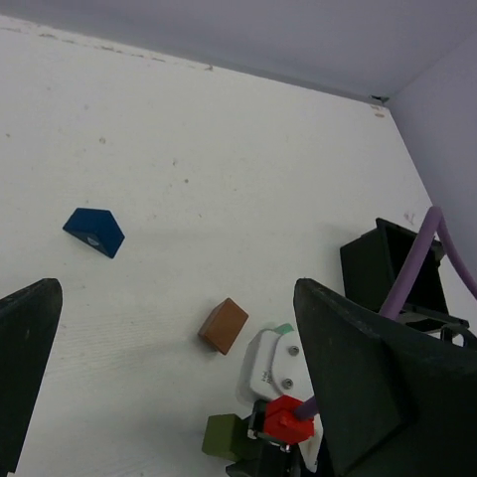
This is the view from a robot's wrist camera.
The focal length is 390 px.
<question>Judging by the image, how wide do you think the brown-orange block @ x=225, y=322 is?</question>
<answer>about 3.5 centimetres</answer>
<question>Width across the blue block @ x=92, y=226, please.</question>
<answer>about 3.7 centimetres</answer>
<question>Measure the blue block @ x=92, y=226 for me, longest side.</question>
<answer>about 5.4 centimetres</answer>
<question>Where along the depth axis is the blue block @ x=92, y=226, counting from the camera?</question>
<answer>about 36.6 centimetres</answer>
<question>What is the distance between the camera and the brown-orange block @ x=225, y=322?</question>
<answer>about 39.1 centimetres</answer>
